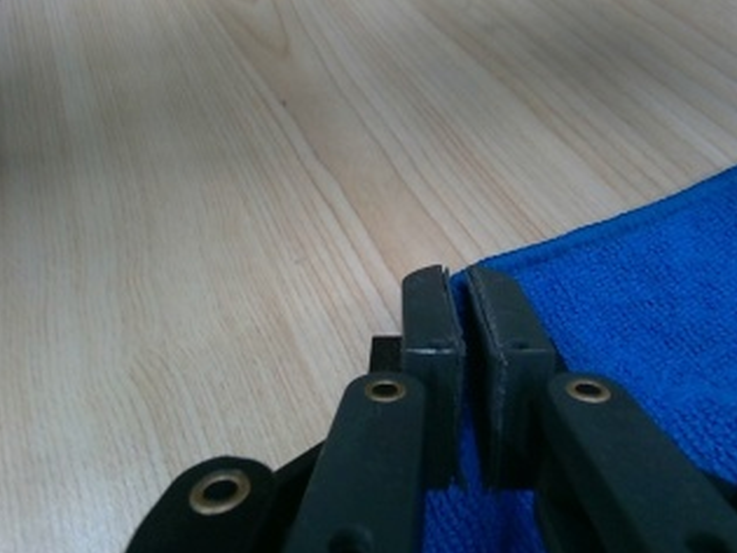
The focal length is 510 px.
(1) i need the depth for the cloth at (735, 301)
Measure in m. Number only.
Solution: 0.090
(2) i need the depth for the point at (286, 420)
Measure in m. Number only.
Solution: 0.117
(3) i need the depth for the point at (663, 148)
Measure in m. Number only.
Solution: 0.144
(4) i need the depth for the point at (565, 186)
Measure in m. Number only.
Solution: 0.141
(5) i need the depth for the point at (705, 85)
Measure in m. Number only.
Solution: 0.156
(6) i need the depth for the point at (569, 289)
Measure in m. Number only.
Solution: 0.103
